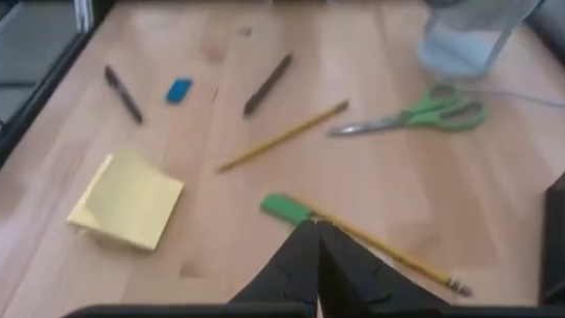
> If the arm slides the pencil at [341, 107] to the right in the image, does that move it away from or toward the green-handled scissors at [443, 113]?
toward
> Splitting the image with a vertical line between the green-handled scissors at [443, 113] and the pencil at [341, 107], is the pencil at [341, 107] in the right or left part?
left
